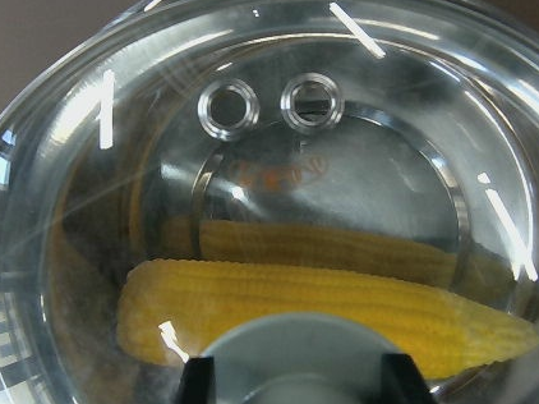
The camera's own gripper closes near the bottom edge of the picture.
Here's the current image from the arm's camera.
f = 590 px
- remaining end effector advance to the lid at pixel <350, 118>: 106 mm
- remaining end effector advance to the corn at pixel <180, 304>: 103 mm
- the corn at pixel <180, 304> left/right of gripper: left
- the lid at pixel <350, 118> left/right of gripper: right
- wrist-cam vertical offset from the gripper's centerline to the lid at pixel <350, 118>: up 72 mm
